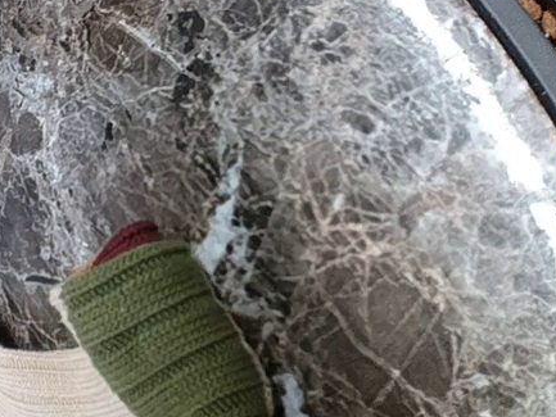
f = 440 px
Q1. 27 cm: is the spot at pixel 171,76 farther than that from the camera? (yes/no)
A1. no

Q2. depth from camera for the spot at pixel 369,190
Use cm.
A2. ~9.6 cm

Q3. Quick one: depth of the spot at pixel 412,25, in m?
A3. ~0.093 m

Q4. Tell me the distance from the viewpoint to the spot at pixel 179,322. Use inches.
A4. ~3.3 in

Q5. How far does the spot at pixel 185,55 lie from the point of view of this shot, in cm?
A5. ~11.1 cm

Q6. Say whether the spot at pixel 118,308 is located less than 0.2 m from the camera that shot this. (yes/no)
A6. yes

